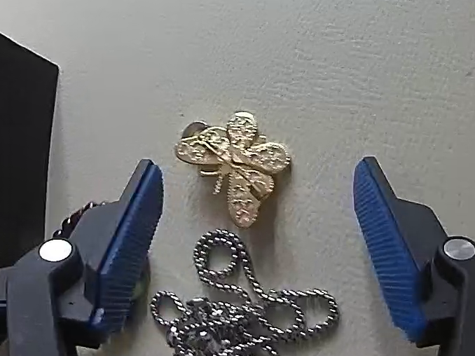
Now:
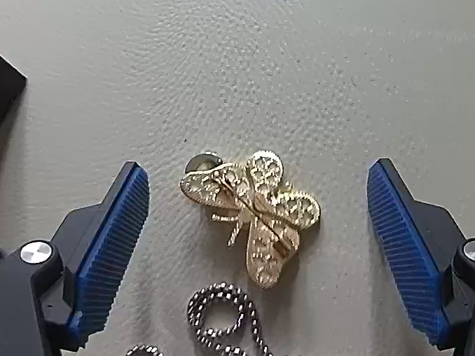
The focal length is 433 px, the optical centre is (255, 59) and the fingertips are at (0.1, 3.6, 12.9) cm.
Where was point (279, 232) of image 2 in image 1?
[253, 179]
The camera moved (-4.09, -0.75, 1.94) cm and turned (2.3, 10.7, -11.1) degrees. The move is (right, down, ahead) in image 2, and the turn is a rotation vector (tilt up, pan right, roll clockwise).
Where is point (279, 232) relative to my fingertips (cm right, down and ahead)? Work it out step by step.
Match in image 1: (253, 179)
Lens distortion: large, but it has little effect on this depth
With the camera's turn undone = (253, 179) rotated by (-2.3, -10.7, 11.1) degrees = (145, 190)
Shift in x = 145 - 279 = -134 px
Pixels from centre = 145 - 255 = -110 px
Depth = (focal length * move right - pixels from centre * move ahead) / shift = (433 * (-4.09) - (-110) * 1.94) / (-134) = (-1770.97 - (-213.4)) / (-134) = -1557.57 / (-134) = 11.6 cm
Right of the camera ~ 0.7 cm
Down from the camera ~ 4.9 cm
From the fingertips = (right, down, depth) - fingertips = (0.7, 4.9, 11.6) - (0.1, 3.6, 12.9) = (0.6, 1.3, -1.3) cm
Between the fingers? yes
